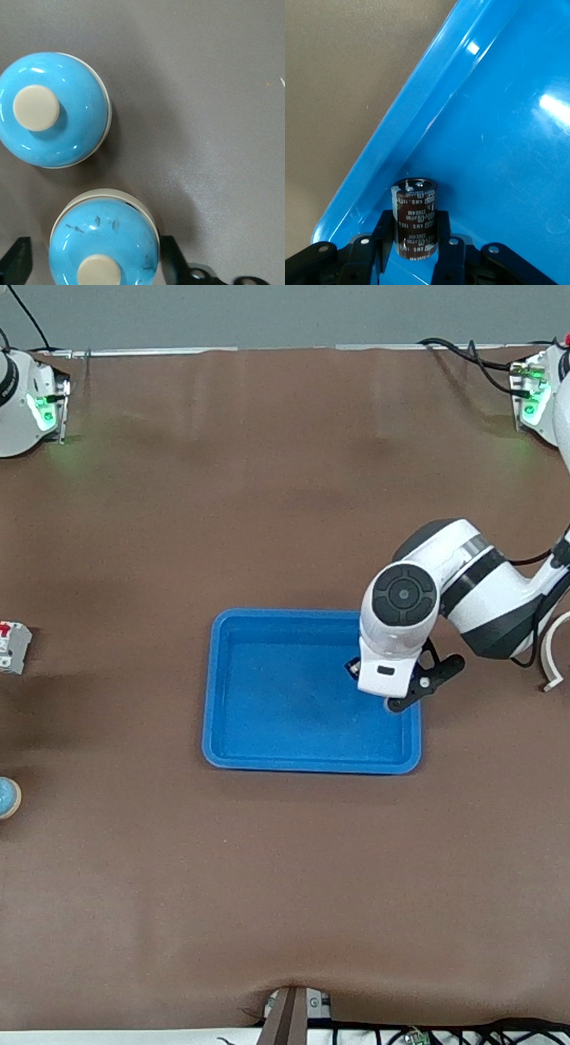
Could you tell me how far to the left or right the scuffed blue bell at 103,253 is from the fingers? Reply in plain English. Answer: For the scuffed blue bell at 103,253: 0.6 cm to the right.
